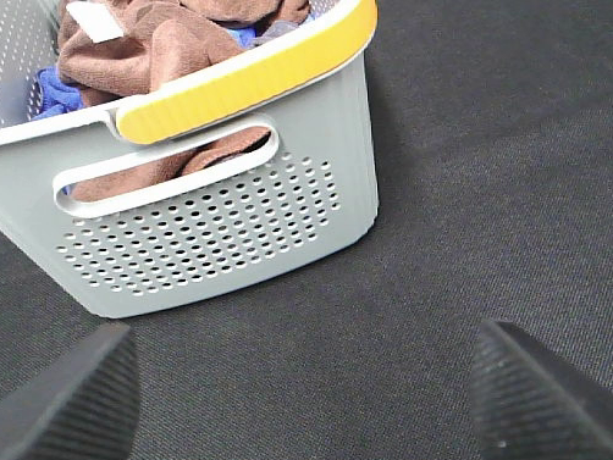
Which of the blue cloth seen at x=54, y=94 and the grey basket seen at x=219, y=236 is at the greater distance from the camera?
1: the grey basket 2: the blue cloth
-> 2
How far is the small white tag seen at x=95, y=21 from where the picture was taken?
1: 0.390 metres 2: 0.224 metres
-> 1
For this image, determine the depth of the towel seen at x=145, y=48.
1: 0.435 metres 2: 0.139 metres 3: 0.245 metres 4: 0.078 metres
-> 1
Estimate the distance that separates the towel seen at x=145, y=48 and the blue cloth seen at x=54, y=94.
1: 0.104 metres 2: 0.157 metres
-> 1
